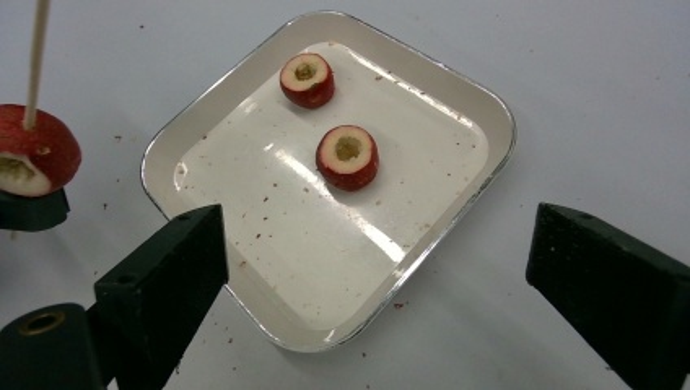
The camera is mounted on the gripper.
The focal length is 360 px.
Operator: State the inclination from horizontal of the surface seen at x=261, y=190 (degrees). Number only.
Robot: 1
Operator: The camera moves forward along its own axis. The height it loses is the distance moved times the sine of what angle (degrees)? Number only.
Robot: 64
